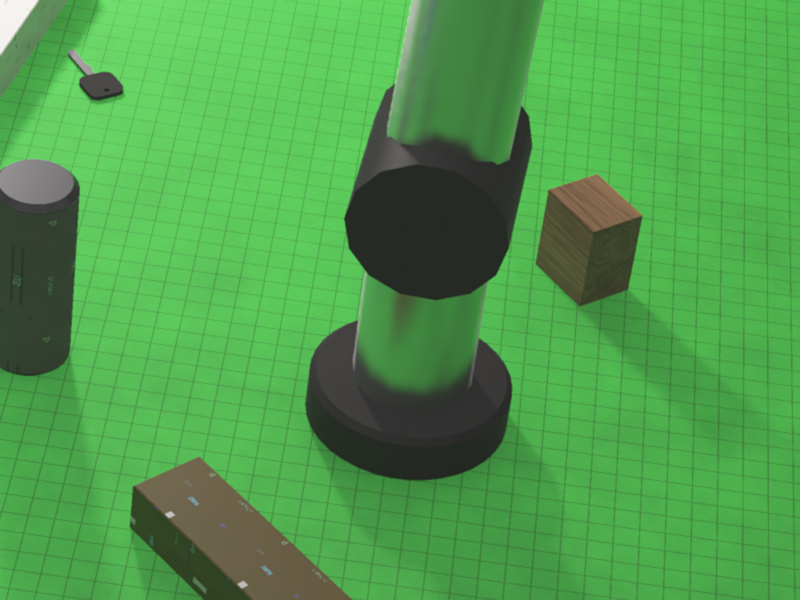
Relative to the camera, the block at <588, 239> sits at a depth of 7 ft.
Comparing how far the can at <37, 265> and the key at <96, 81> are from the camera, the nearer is the can.
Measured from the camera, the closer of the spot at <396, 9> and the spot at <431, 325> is the spot at <431, 325>.
